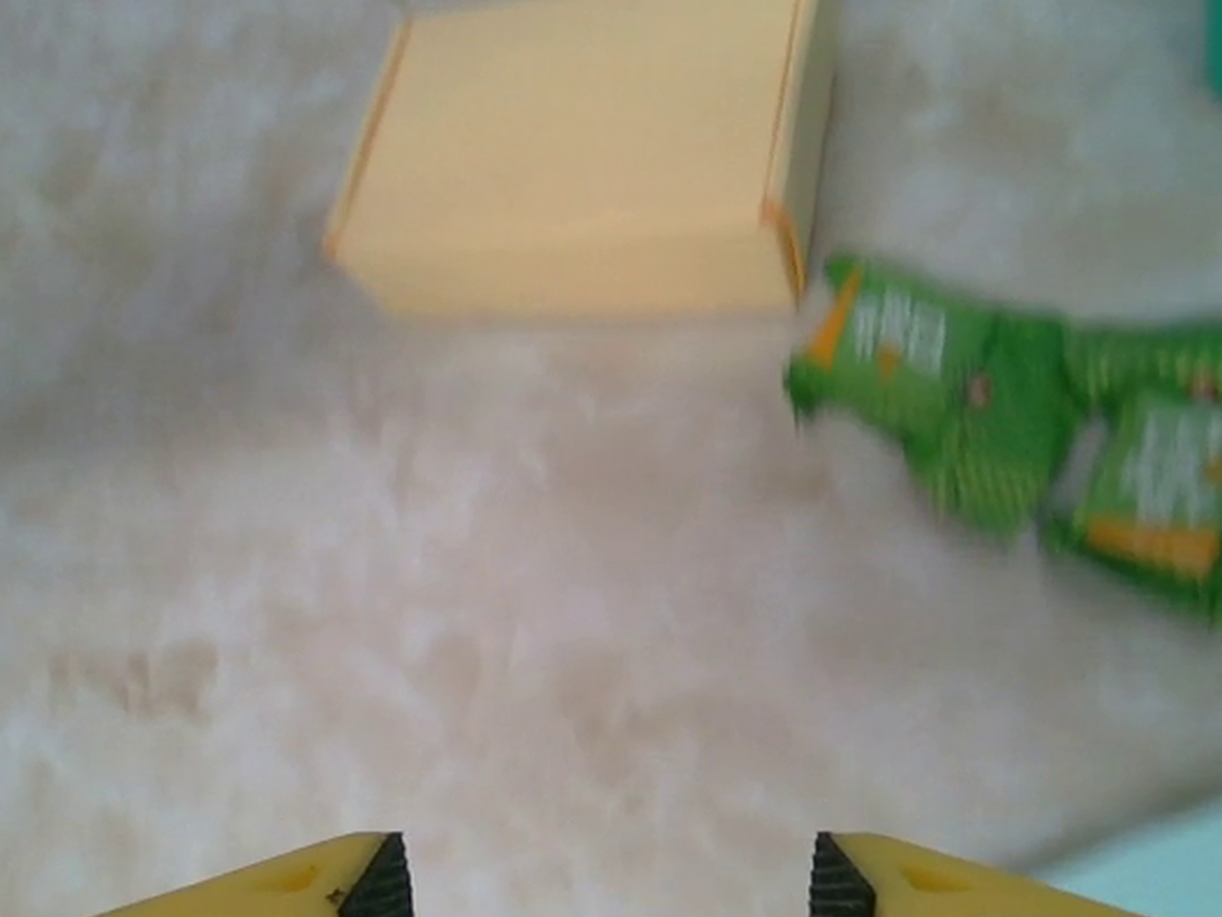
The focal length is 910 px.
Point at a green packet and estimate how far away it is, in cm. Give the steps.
Position in the image: (1183, 460)
Edge pixels: (1137, 585), (1221, 405)
Apparent span = √((1221 - 1137)² + (585 - 405)²) = 199 px
Physical span ≈ 4.6 cm
Depth = focal length · physical span / apparent span = 910 · 4.6 / 199 = 21.0 cm
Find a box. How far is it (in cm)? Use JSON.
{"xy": [597, 153], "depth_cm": 27.1}
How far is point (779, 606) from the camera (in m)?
0.247
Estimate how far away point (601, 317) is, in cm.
30.0
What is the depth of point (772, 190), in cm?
24.4
